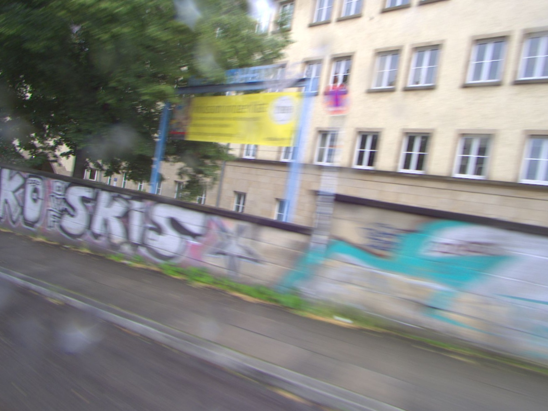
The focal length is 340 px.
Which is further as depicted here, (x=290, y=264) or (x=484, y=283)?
(x=290, y=264)

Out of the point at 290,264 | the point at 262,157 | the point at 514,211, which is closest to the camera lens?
the point at 290,264

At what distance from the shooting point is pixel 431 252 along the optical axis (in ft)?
14.2

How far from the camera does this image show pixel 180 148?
9392mm

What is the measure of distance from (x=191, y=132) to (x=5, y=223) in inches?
215

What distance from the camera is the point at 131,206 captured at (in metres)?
6.84

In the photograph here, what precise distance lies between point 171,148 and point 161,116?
45.0 inches

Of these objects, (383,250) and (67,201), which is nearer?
(383,250)

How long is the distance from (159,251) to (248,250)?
6.42 feet

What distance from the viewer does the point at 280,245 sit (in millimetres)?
5302

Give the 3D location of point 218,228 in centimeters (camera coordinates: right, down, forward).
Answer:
(-97, 39, 588)

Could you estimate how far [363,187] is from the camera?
16.5 metres

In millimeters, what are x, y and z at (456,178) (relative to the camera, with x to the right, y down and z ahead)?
(7564, -1060, 13812)

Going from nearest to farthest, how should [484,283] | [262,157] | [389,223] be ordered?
[484,283] → [389,223] → [262,157]

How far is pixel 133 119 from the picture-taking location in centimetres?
931

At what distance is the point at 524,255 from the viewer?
12.7 ft

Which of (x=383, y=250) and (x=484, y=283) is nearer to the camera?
(x=484, y=283)

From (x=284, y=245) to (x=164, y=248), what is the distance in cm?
250

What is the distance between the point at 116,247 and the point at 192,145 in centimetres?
358

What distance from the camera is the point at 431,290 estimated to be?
4.28m

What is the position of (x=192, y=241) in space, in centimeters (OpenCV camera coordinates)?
(-146, 63, 606)

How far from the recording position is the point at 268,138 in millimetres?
6708

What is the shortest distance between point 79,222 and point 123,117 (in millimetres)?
3739
